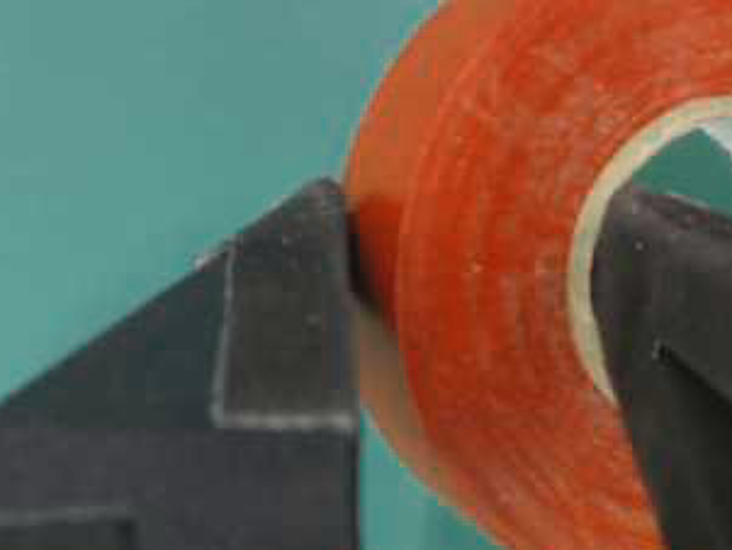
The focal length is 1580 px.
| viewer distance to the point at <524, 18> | 15.2 centimetres |
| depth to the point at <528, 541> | 15.9 centimetres |
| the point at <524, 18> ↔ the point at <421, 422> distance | 4.0 centimetres |
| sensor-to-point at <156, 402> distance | 9.6 centimetres |
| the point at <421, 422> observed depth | 15.5 centimetres |
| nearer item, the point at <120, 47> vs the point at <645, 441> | The point at <645, 441> |
